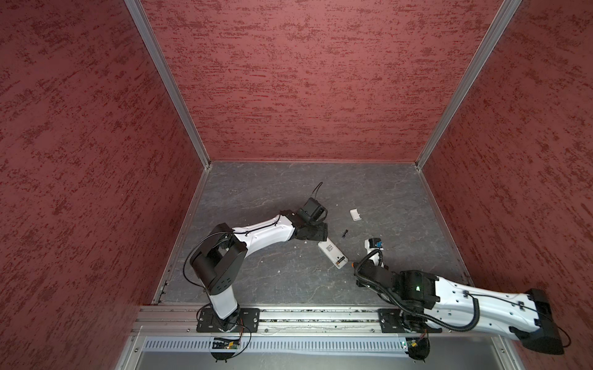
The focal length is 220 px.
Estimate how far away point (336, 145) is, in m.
1.19
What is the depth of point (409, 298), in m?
0.52
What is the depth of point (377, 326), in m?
0.75
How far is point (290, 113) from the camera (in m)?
1.03
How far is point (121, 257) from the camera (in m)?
0.69
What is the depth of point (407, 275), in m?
0.56
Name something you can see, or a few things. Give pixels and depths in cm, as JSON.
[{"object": "white slotted cable duct", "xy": [395, 343], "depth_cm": 71.9}]
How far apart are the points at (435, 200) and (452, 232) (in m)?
0.19
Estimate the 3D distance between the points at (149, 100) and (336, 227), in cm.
88.1
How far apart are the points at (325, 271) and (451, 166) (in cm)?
74.2
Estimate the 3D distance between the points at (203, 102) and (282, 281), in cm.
83.4
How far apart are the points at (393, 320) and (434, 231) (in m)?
0.44
